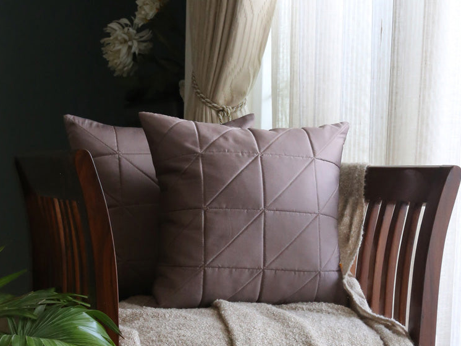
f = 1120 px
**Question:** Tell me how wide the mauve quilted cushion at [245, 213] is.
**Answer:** approximately 0.4 metres

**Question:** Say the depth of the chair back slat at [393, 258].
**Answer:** approximately 2.5 metres

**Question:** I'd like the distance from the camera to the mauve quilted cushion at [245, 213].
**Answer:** approximately 2.4 metres

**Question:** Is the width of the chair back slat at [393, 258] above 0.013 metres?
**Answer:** yes

